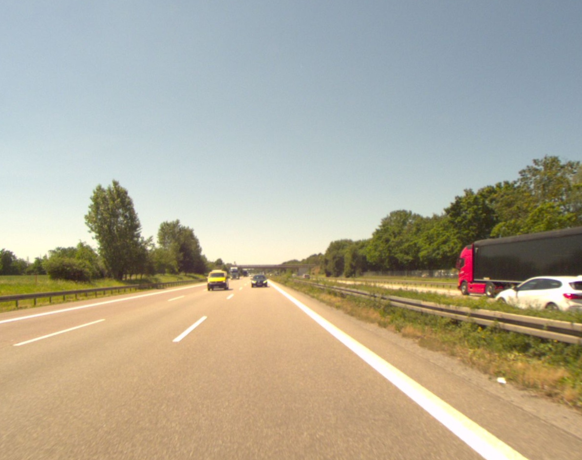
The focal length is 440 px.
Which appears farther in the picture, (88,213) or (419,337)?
(88,213)

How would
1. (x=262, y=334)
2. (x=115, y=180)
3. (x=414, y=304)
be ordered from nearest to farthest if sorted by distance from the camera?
(x=262, y=334) < (x=414, y=304) < (x=115, y=180)

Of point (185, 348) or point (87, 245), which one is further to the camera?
point (87, 245)

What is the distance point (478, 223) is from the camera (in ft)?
251

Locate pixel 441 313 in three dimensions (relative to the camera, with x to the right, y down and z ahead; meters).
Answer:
(3.51, 2.00, 10.63)

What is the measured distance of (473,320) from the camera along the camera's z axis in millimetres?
9175

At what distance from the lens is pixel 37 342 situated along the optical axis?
36.2 ft

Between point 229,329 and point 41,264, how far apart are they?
3684 cm

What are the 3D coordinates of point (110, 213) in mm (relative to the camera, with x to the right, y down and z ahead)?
(-22775, -1907, 54435)

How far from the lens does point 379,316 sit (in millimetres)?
14043

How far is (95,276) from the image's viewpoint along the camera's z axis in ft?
166

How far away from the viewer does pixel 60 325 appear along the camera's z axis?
14.6 m

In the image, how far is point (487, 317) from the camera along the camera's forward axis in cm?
856

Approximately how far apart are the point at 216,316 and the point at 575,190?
58.6 meters

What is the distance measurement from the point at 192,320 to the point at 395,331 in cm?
750

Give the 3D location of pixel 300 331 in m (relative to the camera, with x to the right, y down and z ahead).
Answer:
(0.21, 2.81, 12.06)

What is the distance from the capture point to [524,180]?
210 feet

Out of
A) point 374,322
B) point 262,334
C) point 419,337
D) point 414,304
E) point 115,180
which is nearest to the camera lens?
point 419,337

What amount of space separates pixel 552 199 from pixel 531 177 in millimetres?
3900

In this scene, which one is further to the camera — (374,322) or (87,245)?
(87,245)

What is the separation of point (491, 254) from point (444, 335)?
24.1 meters

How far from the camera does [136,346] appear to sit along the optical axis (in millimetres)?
10012

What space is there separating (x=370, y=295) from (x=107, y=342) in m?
9.91
